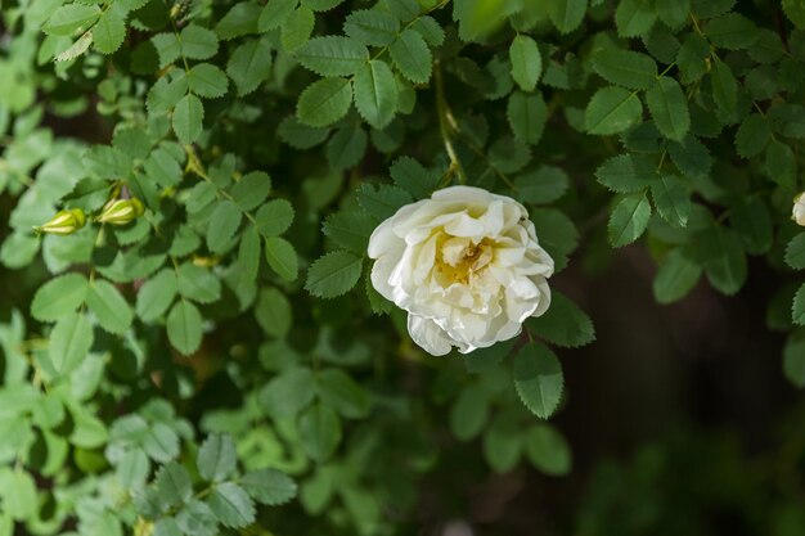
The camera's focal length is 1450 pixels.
Input: In the real world, how long is the green leaflet at (538, 379)?
Output: 2.2 cm
Input: So how long's the flower bud at (63, 223)?
Output: 1.5 cm
Input: Edge to edge, how wide is the flower bud at (63, 223)?
Output: 0.7 cm
Input: Please work out how wide the green leaflet at (538, 379) is.
Output: 1.3 cm
Input: To pick up the yellow flower center at (461, 259), how wide is it across?
Output: 1.6 cm
Input: Hey, how wide's the white rose flower at (462, 269)?
Output: 4.8 cm
